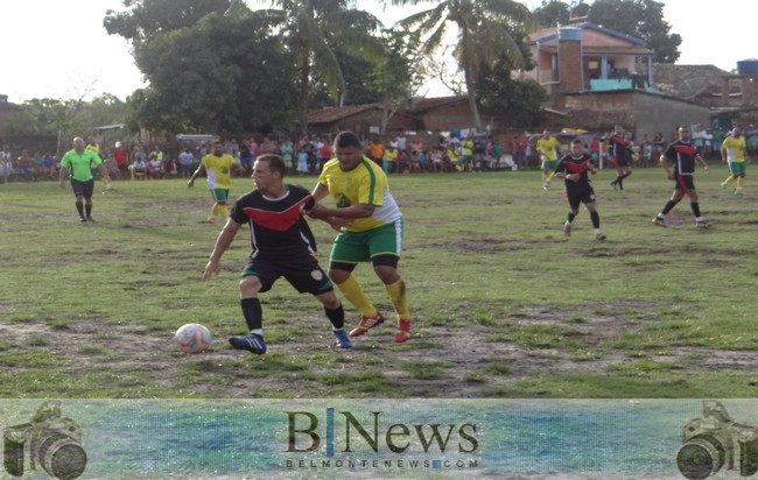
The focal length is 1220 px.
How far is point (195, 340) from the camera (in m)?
9.359
